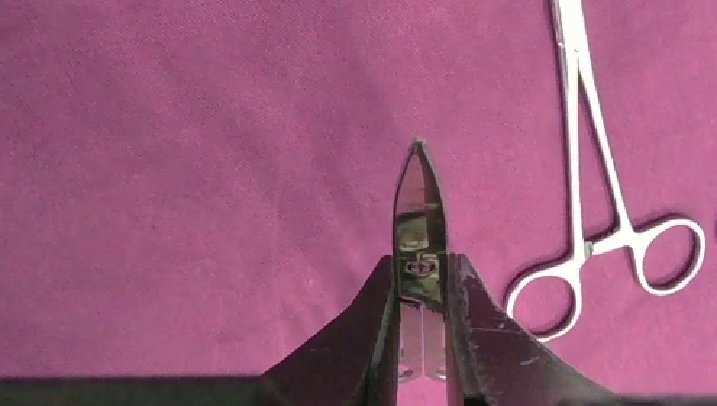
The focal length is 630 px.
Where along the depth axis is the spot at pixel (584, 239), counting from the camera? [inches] 8.0
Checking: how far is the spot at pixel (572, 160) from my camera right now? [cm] 18.8
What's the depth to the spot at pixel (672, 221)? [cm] 20.1
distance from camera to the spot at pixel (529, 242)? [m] 0.200
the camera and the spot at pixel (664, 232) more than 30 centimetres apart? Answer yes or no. No.
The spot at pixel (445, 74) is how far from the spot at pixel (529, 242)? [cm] 6.4
